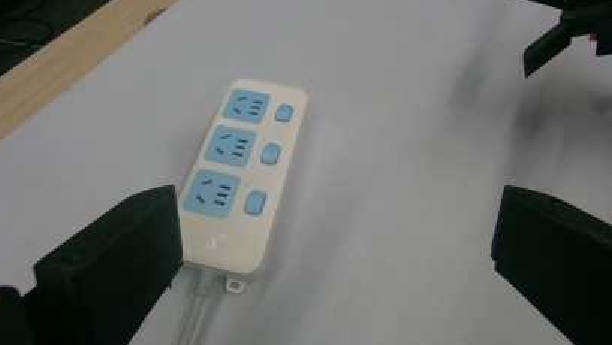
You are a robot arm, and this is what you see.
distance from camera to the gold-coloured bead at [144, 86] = Gold-coloured bead not found
